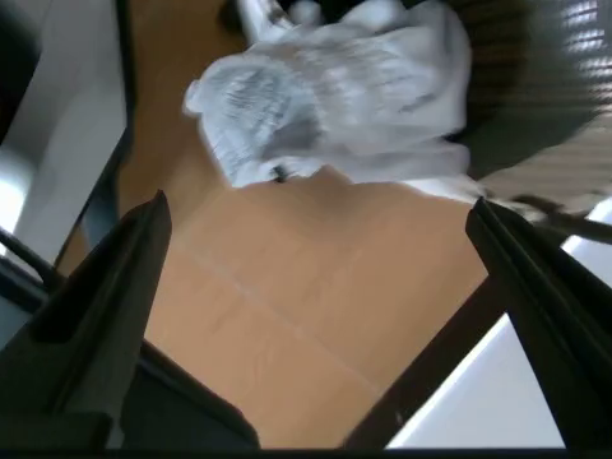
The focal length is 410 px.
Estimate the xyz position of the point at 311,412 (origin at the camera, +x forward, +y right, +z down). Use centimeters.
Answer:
(85.2, 1.2, 37.6)

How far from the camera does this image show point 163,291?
0.69 metres

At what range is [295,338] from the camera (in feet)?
2.59

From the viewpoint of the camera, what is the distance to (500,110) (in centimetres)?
64.2

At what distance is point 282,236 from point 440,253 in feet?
1.10

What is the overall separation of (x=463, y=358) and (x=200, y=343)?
54.3 cm

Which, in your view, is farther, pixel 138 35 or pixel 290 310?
pixel 290 310

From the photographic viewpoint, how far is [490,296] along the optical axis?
0.91 meters

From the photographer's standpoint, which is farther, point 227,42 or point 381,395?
point 381,395

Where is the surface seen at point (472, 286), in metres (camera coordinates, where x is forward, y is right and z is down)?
(0.888, 0.351, 0.120)

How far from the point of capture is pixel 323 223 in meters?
0.74

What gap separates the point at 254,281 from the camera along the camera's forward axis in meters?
0.73

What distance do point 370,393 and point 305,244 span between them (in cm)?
37.3

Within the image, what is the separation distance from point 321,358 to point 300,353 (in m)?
0.05

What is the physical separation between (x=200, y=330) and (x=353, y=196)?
1.186ft

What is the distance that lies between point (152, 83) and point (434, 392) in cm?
80.3

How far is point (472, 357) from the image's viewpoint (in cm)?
87.8

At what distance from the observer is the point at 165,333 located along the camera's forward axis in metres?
0.72

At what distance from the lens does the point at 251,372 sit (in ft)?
2.57

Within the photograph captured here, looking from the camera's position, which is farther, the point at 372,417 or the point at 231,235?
the point at 372,417

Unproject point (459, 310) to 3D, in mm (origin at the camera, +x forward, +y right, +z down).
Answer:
(887, 324, 172)
